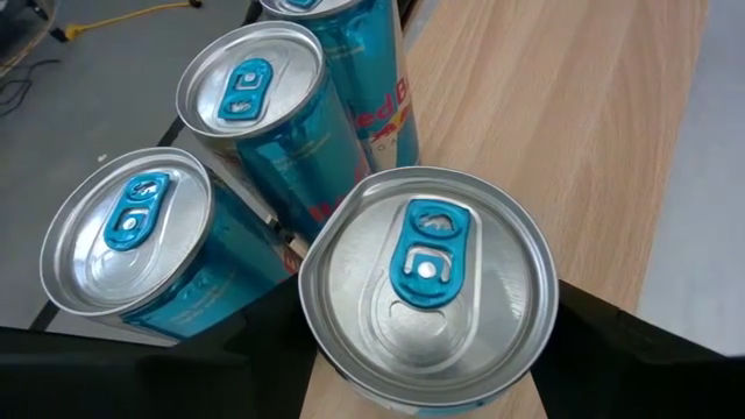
Laterally, the board at pixel (559, 116) lies away from the gripper tips by 11.3 centimeters right.
In the gripper's forward direction, the gap from the tips to the board at pixel (559, 116) measures 16.5 centimeters.
